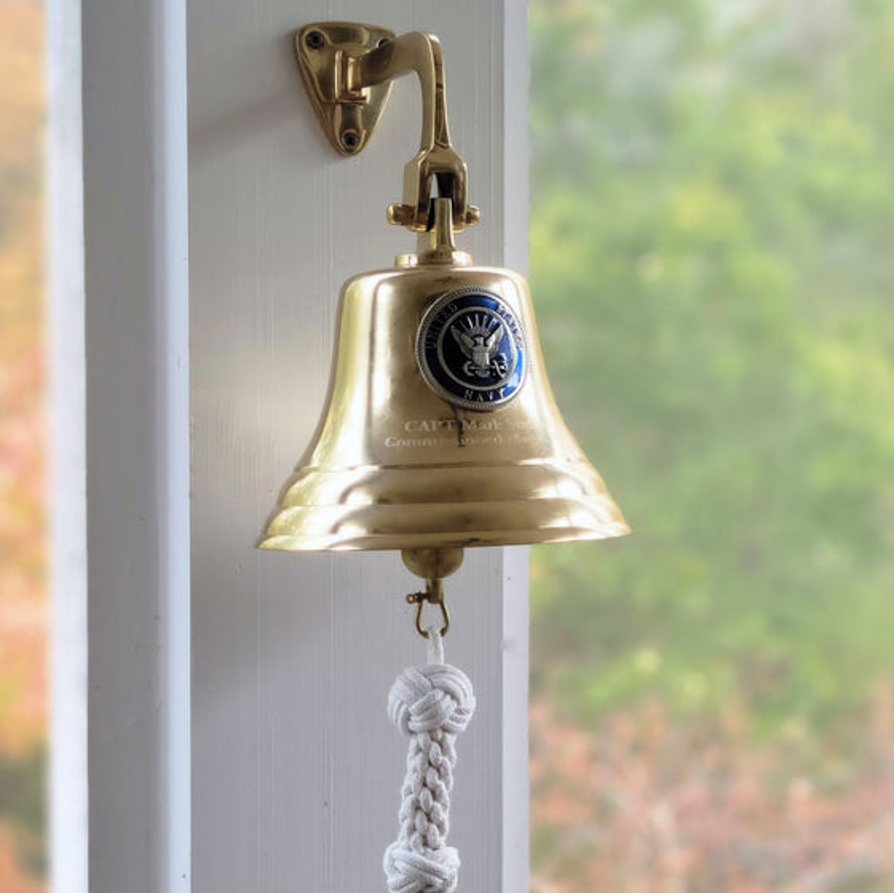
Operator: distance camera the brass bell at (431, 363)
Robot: about 1073 mm
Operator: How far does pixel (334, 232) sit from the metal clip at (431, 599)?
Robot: about 206 mm
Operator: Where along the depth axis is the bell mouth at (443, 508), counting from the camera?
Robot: about 1036 mm
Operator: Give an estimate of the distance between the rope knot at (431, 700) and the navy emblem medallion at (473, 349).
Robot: about 167 mm
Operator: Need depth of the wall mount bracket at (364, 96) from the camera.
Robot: about 1172 mm
